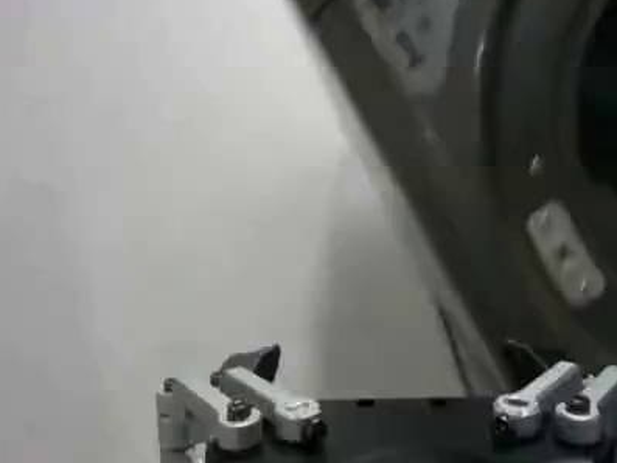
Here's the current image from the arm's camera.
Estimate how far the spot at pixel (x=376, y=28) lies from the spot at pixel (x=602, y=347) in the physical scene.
Estimated: 12.8 in.
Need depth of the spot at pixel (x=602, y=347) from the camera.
Depth: 14.8 in.
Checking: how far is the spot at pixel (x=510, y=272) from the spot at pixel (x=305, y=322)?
I get 8.6 in.
